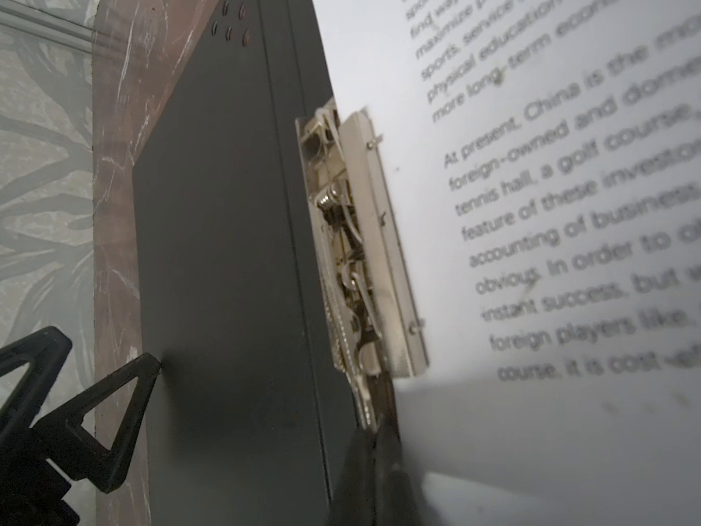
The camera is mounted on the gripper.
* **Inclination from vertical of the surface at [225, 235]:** 90°
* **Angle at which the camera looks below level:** 42°
